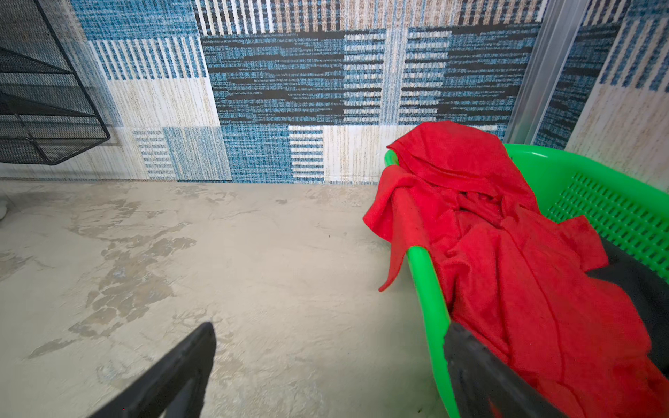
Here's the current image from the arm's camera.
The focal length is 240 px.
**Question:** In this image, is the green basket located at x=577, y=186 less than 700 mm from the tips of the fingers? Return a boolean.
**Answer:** True

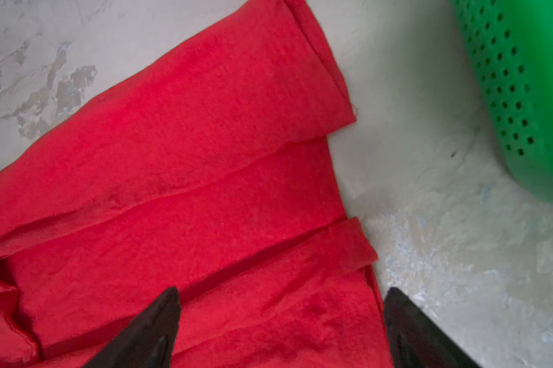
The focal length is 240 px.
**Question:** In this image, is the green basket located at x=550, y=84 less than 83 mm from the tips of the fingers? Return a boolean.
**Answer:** False

